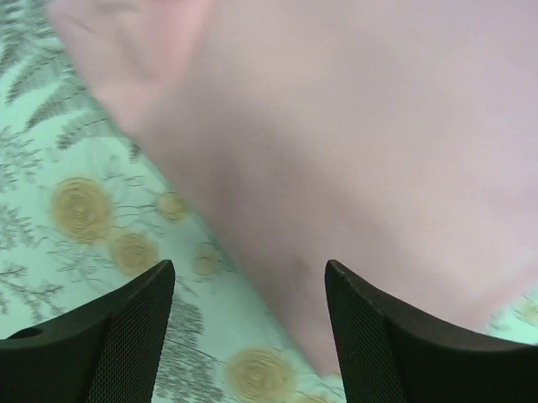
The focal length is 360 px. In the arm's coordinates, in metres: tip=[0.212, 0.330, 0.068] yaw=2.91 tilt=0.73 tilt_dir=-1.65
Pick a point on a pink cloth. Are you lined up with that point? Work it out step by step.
Pink cloth: at (362, 132)
Going straight down, the gripper lands at: (262, 242)
Offset right in the picture ≈ 0.052 m
Offset up in the picture ≈ 0.059 m
Picture right, in the arm's axes = (cos(yaw), sin(yaw)) = (cos(2.91), sin(2.91)) = (-0.973, 0.230)
Picture up, in the arm's axes = (-sin(yaw), cos(yaw)) = (-0.230, -0.973)
Move = offset right * picture right + offset up * picture up = 0.052 * (-0.973, 0.230) + 0.059 * (-0.230, -0.973) = (-0.064, -0.045) m
Goal = tip + move = (0.212, 0.330) + (-0.064, -0.045) = (0.148, 0.285) m
Length of the move = sqrt((-0.064)^2 + (-0.045)^2) = 0.078 m
Lined up (within 0.02 m)? 0.078 >= 0.02, so no
